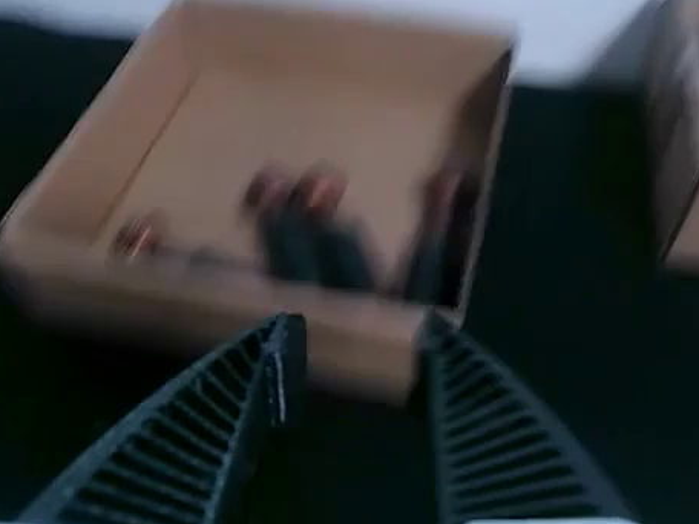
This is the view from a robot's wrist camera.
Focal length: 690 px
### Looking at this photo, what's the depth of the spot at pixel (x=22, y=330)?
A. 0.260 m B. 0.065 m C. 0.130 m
A.

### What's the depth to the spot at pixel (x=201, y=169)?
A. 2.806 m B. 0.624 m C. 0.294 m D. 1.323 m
C.

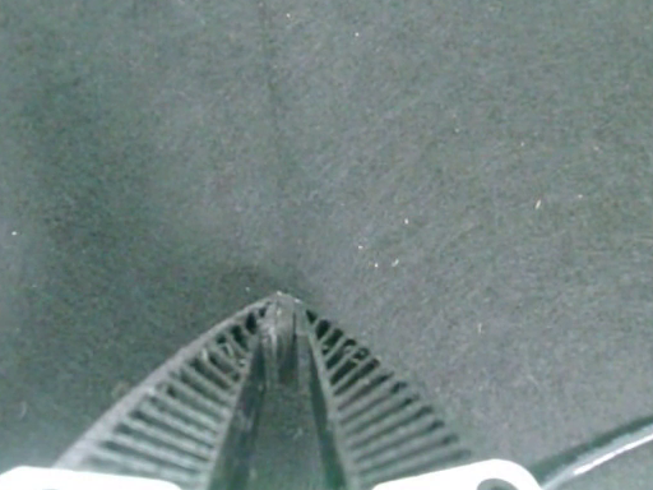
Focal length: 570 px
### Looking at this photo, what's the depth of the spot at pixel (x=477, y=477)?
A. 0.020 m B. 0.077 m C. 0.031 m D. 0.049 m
B.

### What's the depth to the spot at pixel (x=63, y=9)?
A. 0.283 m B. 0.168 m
B.

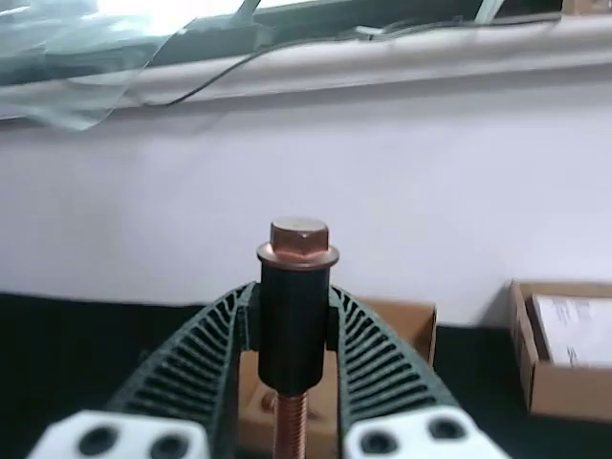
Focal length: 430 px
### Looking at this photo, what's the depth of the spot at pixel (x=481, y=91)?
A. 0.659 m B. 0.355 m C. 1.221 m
B.

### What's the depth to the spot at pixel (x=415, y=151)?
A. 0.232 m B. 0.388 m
B.

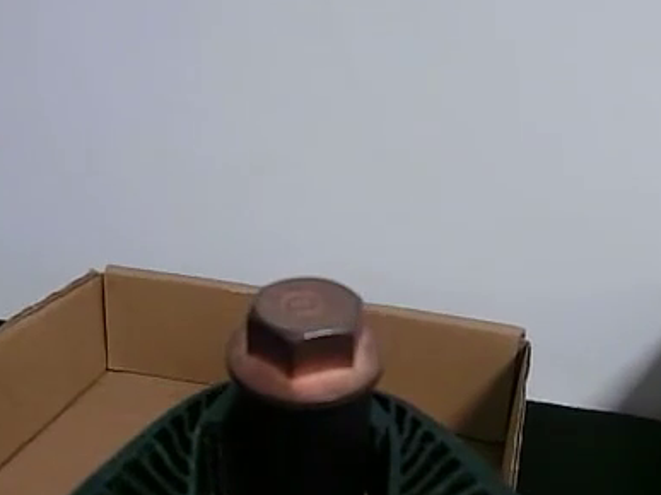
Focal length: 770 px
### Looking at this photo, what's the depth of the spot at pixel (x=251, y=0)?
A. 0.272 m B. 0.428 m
A.

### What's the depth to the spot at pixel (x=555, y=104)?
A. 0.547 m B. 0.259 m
B.

